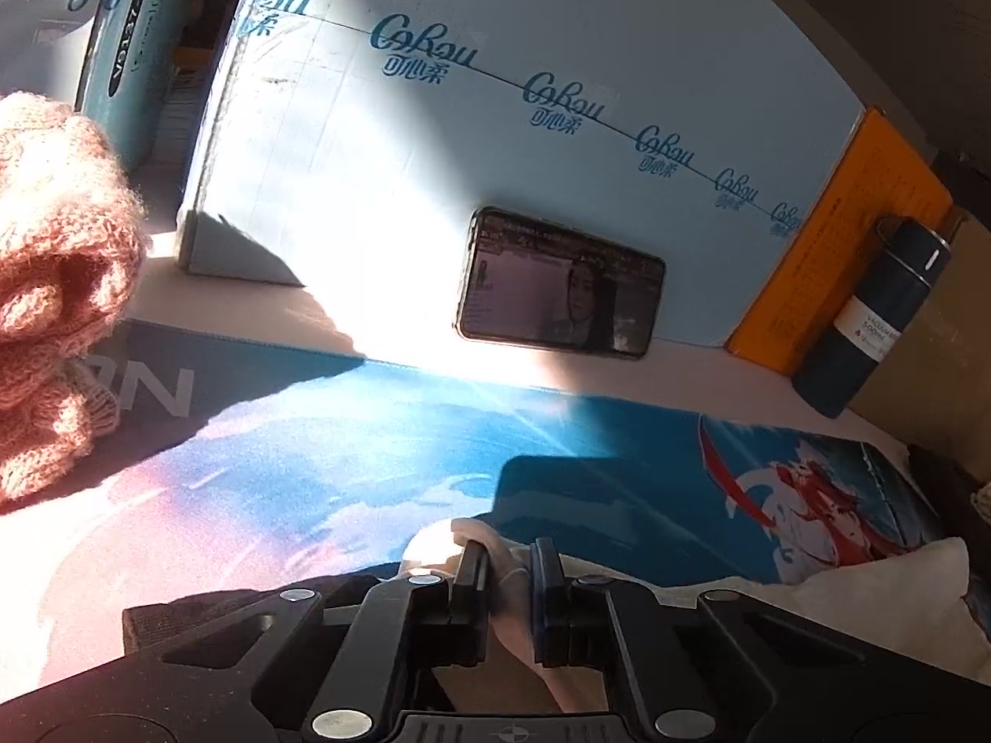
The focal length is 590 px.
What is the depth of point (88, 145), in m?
0.136
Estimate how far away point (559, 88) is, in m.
0.281
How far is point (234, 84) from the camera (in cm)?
20.9
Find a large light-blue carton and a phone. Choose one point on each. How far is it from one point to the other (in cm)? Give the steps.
Large light-blue carton: at (515, 67), depth ≈ 26.2 cm
Phone: at (562, 287), depth ≈ 35.4 cm
Gap across the image ≈ 10.3 cm
Depth gap = 35.4 − 26.2 = 9.2 cm
Straight-line distance = √(gap across the image² + depth gap²) = √(10.3² + 9.2²) = 13.8 cm
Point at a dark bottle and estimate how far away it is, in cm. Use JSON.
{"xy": [876, 311], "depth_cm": 49.1}
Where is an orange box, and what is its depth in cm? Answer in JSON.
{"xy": [828, 248], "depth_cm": 49.6}
